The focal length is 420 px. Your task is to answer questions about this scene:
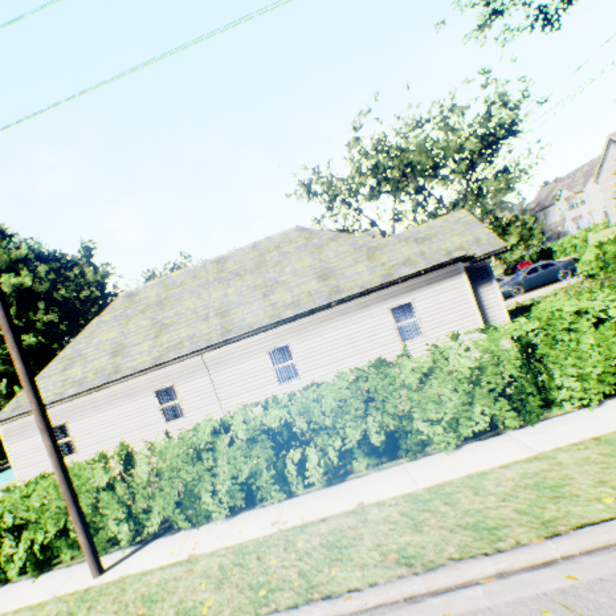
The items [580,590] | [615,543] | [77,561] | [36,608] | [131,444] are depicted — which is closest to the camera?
[580,590]

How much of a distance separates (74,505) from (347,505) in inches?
180

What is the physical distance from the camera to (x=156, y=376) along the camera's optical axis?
1679 cm

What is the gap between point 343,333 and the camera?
16772mm

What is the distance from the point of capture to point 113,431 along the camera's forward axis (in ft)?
54.9

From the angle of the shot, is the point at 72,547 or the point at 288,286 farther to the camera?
the point at 288,286

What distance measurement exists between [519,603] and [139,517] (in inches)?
251

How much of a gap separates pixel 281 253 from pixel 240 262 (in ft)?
7.01

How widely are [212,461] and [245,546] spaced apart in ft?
5.83

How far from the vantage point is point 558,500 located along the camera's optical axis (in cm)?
497

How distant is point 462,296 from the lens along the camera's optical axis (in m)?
16.8

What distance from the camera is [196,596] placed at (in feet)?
16.6

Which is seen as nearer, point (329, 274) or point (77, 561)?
point (77, 561)

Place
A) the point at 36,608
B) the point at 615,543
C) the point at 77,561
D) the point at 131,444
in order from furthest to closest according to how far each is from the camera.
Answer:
the point at 131,444, the point at 77,561, the point at 36,608, the point at 615,543

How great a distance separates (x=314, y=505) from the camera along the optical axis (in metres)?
6.80

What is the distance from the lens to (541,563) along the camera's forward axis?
418 cm

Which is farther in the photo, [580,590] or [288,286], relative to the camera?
[288,286]

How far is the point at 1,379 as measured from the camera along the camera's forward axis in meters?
40.2

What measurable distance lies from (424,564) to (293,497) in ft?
11.1

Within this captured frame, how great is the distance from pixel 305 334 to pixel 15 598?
12.0 meters

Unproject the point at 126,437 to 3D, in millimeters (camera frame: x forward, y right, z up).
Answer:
(16707, -7638, -5453)

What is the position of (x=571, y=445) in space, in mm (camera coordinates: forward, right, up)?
(6205, 3677, -1970)

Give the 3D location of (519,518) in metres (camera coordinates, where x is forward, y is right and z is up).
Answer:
(4.82, 2.36, -2.39)
